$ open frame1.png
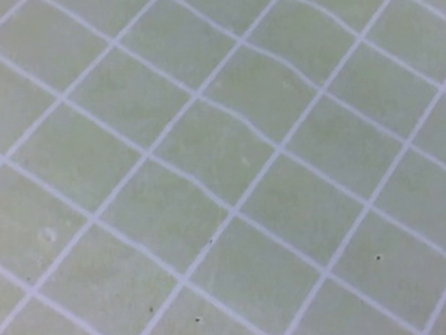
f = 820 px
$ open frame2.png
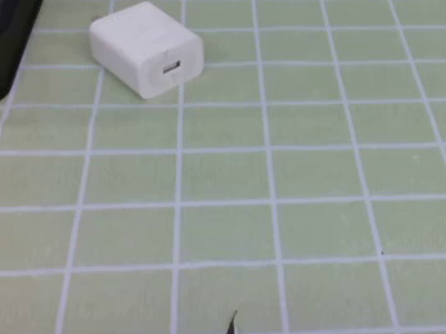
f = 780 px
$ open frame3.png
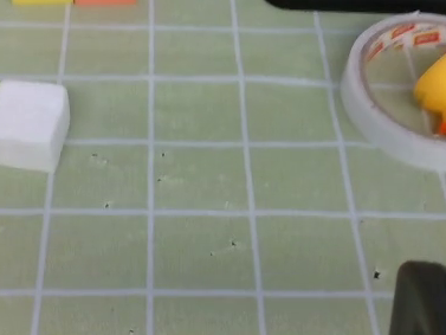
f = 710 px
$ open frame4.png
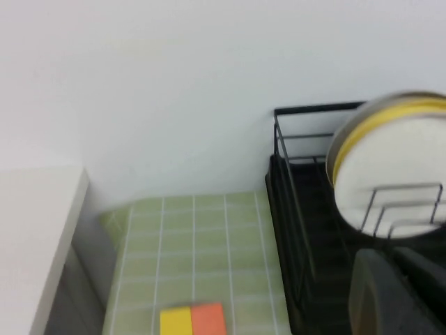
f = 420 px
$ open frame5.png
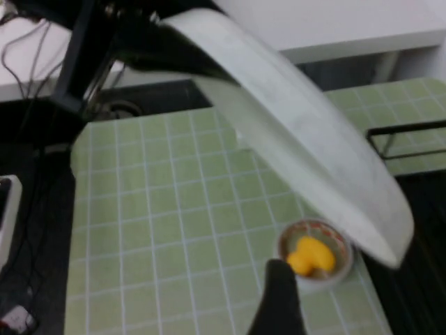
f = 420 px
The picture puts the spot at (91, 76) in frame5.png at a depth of 239 mm.
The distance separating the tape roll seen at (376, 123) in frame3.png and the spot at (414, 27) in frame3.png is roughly 79 mm.
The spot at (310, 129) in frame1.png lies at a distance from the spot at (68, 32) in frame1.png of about 126 mm.
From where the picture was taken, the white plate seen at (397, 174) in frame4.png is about 530 mm away.
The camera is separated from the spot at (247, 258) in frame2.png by 375 mm.
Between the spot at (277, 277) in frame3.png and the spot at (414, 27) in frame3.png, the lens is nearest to the spot at (277, 277) in frame3.png.
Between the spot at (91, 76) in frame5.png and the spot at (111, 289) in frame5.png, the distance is 325 mm.
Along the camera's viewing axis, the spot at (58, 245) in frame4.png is 594 mm out.
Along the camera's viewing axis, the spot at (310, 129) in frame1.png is 394 mm out.
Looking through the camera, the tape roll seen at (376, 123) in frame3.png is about 378 mm away.
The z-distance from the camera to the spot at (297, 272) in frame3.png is 339 mm.
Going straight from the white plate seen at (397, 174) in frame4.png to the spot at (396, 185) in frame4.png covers 16 mm.
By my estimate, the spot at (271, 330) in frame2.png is 345 mm from the camera.
